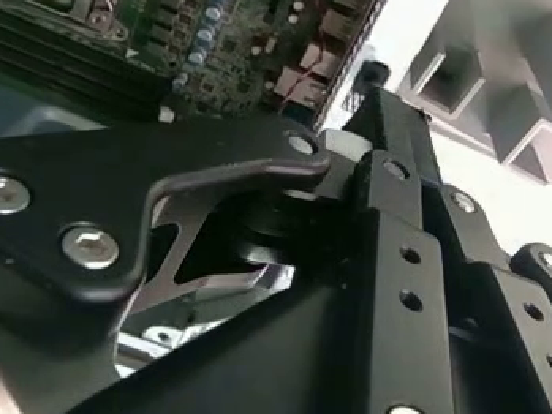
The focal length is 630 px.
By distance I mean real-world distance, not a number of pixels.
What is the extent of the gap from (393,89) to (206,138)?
4.10 inches

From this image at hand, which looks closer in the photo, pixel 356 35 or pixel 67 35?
pixel 356 35

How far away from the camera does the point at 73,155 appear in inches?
3.54

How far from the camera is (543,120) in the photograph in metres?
0.326

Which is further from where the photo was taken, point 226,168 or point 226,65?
point 226,65

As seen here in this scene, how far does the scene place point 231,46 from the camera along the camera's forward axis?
1.157 ft

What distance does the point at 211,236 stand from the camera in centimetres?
11.4

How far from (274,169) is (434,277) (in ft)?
0.108

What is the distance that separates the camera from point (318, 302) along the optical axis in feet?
0.291

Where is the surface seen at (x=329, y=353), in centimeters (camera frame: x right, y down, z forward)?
(0.7, 1.9, 8.1)

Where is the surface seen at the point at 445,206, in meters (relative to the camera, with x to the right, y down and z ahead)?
(0.034, 0.000, 0.122)

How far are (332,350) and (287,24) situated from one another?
284 mm

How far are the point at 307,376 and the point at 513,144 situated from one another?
0.300 metres

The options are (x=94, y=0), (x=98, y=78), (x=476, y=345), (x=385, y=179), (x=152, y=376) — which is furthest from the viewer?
(x=98, y=78)

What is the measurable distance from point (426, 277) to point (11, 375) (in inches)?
2.15

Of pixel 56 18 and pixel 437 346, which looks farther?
pixel 56 18

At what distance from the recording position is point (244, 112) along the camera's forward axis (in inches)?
14.88

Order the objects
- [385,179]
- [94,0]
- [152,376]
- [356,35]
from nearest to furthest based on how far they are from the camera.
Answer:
[152,376] < [385,179] < [356,35] < [94,0]

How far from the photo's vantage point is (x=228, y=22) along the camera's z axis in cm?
34.5

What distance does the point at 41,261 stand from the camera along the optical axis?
2.87 inches

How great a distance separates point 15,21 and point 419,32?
265 mm

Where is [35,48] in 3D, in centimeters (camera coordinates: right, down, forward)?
(-13.7, -9.2, 36.9)

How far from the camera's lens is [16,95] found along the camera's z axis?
1.270 feet
